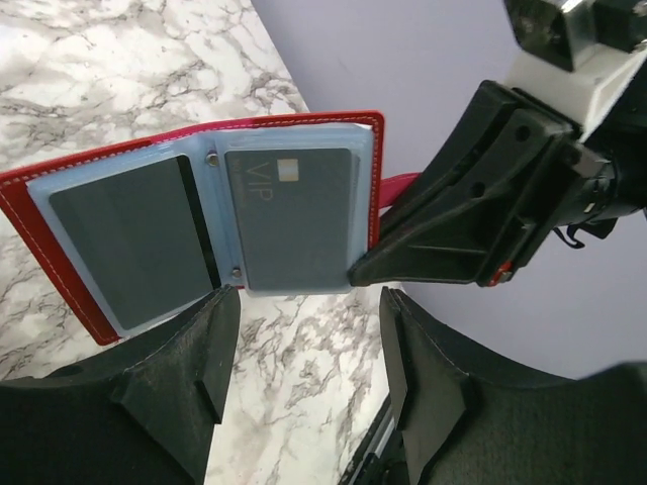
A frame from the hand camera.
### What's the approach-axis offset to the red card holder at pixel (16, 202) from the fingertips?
0.028 m.

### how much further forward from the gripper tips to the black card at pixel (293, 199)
0.052 m.

